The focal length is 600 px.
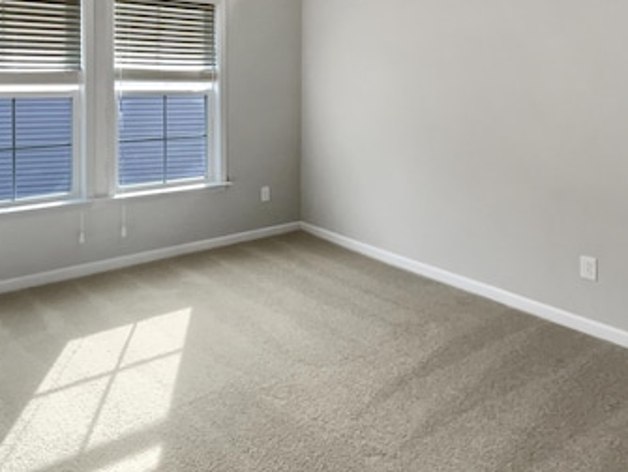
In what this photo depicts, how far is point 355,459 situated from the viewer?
7.74 feet

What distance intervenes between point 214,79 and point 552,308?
9.18ft

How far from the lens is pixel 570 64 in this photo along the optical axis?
3422mm

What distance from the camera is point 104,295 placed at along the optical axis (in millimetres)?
3779

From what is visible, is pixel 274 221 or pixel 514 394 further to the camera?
pixel 274 221

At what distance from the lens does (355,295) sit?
4.00 m

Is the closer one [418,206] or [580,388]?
[580,388]

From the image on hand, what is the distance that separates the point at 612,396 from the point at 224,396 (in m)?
1.71

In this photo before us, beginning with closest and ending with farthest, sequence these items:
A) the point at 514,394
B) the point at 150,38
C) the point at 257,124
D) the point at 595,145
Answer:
the point at 514,394 → the point at 595,145 → the point at 150,38 → the point at 257,124

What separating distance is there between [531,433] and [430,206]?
6.51 feet

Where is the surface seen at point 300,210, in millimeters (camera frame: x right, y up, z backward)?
(-129, 242, -5379)

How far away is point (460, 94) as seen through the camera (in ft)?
13.1

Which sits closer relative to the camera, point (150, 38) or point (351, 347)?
point (351, 347)

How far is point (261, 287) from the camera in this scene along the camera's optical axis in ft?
13.3

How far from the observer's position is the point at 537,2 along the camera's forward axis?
349 cm

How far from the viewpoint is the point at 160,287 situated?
395cm

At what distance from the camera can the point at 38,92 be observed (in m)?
3.67

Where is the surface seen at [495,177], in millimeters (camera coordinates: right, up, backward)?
(1127, 389, -3905)

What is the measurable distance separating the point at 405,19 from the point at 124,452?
10.8 feet

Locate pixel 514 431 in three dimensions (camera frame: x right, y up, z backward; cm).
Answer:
(77, -75, -260)

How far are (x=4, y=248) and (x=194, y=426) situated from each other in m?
2.02

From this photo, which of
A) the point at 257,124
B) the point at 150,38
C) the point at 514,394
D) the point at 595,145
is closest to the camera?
the point at 514,394

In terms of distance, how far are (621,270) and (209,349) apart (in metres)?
2.21
